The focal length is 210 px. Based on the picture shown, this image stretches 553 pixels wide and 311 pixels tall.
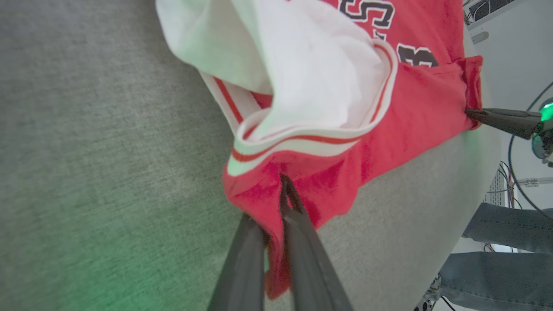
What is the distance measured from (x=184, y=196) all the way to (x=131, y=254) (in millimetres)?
35

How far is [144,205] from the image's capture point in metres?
0.105

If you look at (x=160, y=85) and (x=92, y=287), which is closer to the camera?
(x=92, y=287)

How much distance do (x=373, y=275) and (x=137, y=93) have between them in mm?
211

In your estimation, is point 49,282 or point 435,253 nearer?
point 49,282

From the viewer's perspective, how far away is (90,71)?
4.19 inches

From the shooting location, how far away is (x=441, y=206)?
0.236 metres

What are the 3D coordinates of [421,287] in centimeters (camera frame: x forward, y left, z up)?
(20.6, -14.4, -13.7)

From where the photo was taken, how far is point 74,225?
0.092 m

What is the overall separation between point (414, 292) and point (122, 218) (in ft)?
0.824

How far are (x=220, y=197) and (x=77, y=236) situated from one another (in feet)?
0.215

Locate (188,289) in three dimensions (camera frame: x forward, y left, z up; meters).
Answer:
(0.107, 0.045, -0.072)

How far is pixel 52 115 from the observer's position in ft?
0.316

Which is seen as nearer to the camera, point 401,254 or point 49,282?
point 49,282

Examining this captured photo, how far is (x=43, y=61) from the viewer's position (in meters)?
0.099

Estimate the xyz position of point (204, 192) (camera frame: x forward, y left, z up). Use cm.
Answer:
(11.8, 3.9, -2.4)

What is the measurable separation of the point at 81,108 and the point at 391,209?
0.231 meters

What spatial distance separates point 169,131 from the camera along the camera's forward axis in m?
0.116

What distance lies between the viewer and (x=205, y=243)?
0.375 feet

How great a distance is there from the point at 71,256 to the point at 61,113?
0.066 metres

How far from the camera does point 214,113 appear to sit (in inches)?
5.08
